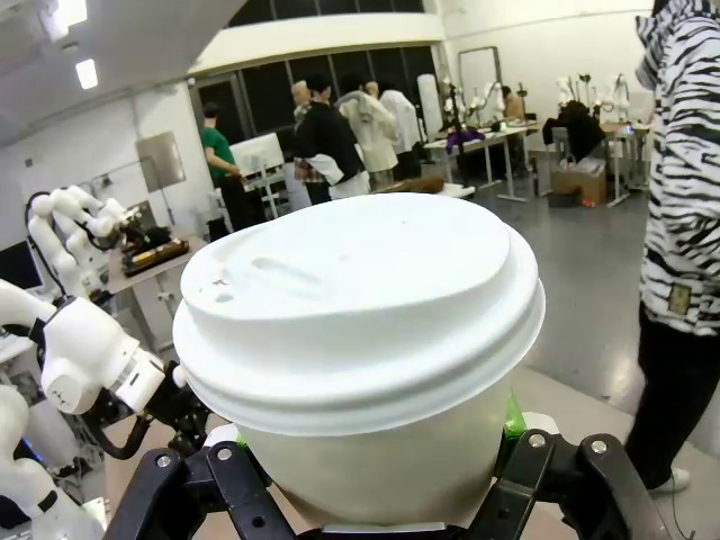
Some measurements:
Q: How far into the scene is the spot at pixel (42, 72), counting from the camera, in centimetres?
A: It's roughly 262.9 centimetres from the lens.
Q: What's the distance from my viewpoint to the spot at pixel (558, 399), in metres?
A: It's 1.718 metres away.
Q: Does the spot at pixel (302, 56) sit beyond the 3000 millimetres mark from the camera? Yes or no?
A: Yes
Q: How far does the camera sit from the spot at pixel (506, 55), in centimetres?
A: Estimated at 548.4 centimetres.
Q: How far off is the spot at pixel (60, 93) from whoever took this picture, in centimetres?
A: Close to 358.4 centimetres.
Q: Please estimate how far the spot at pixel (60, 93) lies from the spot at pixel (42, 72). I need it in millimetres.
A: I'd say 1161 millimetres.
